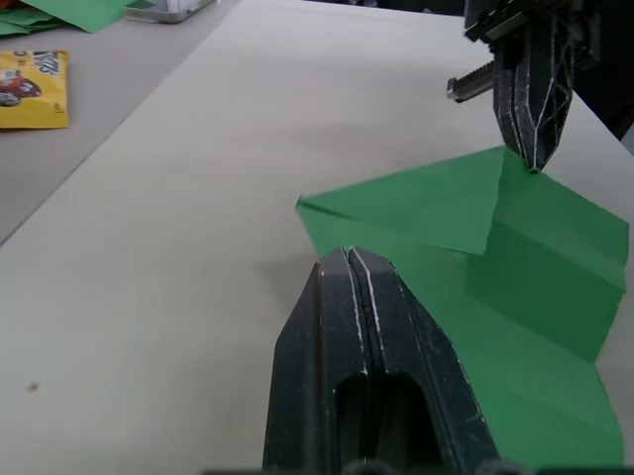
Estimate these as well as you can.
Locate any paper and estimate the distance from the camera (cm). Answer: (446,208), 14.5 centimeters
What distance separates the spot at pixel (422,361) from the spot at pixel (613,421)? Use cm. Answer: Approximately 13.4 centimeters.
